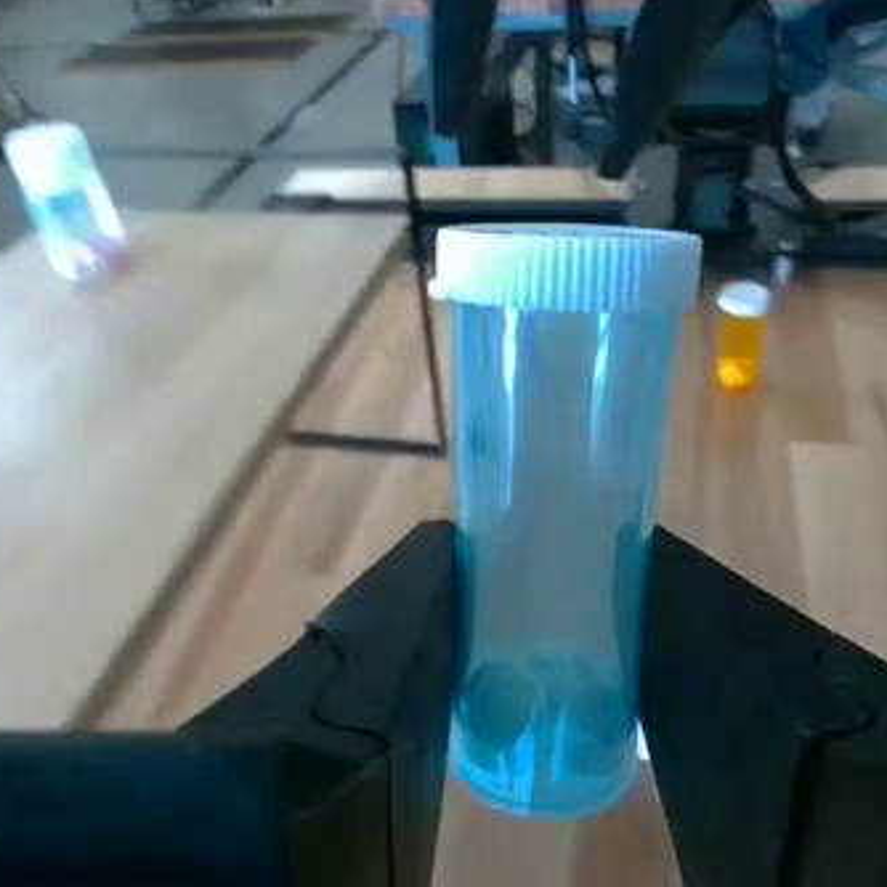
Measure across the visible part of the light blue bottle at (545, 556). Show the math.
Actual size ≈ 6.5 cm
Opposite edges: (527, 816), (570, 225)
Apparent size = √((570 - 527)² + (816 - 225)²) = 593 px
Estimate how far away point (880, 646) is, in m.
0.368
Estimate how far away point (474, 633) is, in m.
0.096
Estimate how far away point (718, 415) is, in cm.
50.5
